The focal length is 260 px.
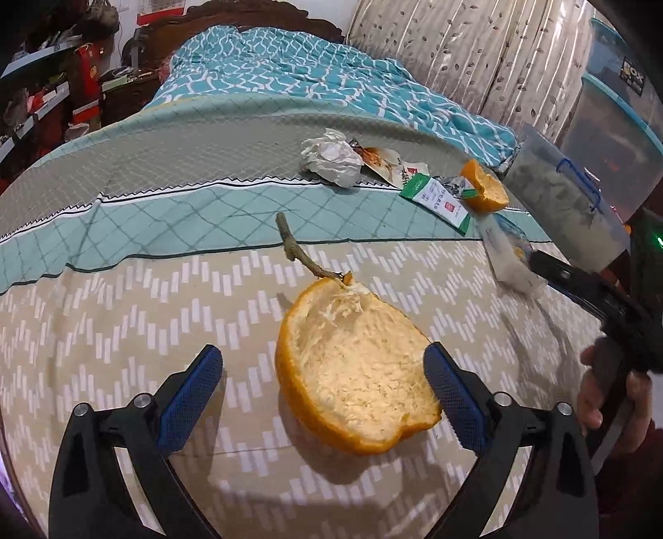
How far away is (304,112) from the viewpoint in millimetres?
383

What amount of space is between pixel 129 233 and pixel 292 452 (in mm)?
191

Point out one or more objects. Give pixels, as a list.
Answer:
- short twig [298,248]

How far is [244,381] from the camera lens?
0.121 metres

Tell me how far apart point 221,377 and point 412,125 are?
60.5 cm

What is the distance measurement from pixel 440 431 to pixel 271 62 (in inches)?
55.09

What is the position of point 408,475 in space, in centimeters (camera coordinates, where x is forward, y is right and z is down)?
(10.6, 4.6, 11.0)

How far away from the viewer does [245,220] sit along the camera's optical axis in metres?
0.190

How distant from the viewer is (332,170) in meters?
0.235

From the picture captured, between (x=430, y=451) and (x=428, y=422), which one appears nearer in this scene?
(x=428, y=422)

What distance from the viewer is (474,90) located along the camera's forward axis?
0.966 m

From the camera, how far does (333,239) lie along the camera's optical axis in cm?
20.0

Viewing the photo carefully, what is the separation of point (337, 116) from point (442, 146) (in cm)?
23.9

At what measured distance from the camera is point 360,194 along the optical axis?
25.4 centimetres

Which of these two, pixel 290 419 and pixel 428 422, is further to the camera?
pixel 290 419

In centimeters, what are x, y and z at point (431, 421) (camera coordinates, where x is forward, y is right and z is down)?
(8.9, 4.4, 6.0)

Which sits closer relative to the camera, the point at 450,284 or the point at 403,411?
the point at 403,411

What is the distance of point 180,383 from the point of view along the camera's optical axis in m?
0.075
